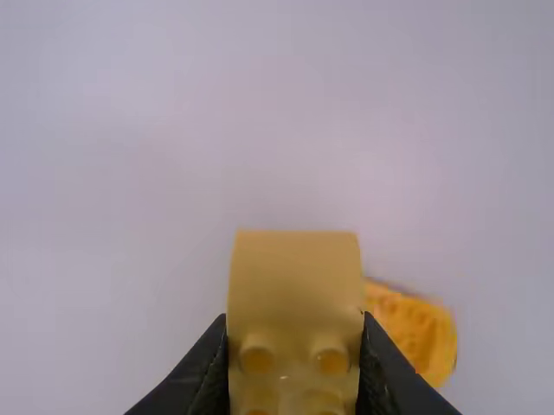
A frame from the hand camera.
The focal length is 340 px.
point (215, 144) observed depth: 202 millimetres
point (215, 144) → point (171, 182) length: 35 millimetres
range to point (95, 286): 205 millimetres
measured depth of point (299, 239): 92 millimetres
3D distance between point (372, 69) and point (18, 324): 266 millimetres
